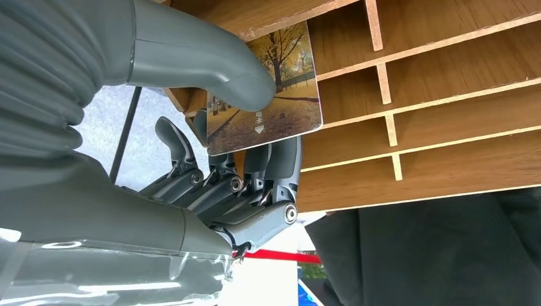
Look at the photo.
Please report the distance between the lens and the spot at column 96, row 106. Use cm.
118
